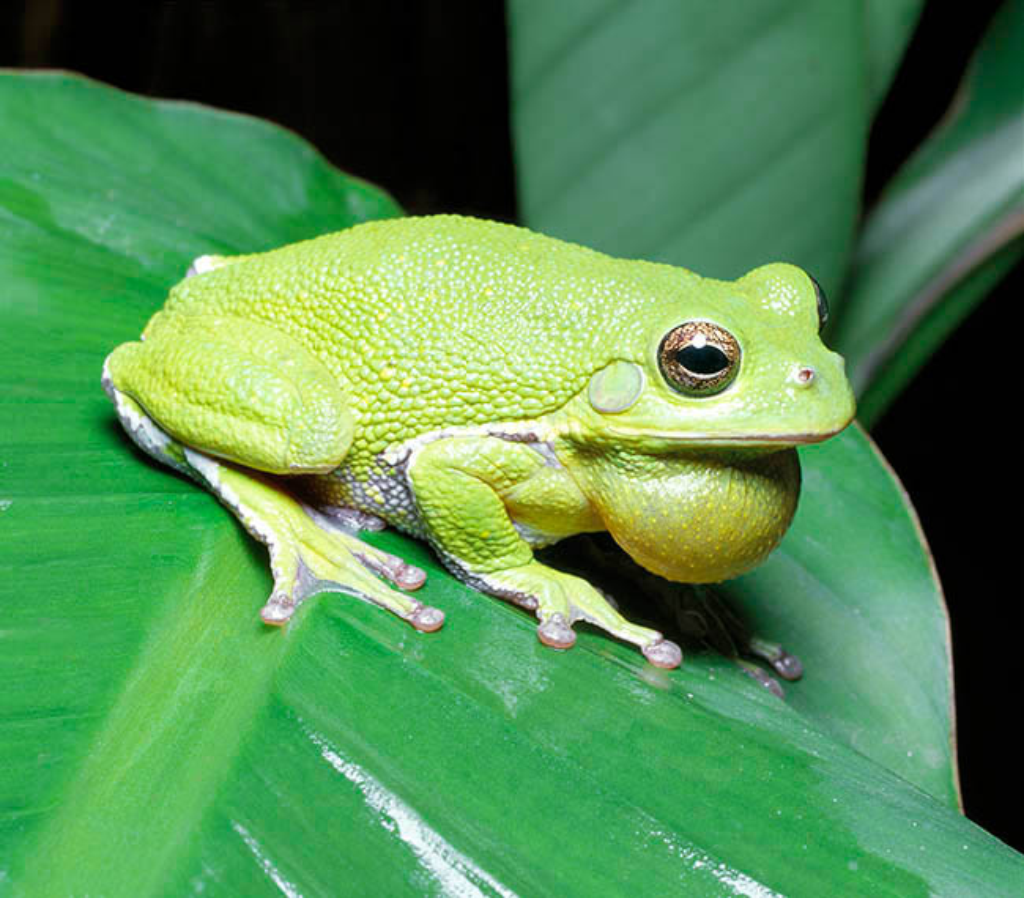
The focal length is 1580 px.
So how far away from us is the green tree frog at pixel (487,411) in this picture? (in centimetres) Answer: 12.9 cm.
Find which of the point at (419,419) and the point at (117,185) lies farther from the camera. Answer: The point at (117,185).
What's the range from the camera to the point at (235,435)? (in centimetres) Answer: 12.6 cm.
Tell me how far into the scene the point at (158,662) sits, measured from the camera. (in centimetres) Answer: 11.0 cm.
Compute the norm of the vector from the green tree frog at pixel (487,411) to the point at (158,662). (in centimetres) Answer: 3.5 cm.
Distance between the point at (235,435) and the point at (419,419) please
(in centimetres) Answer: 1.5 cm.
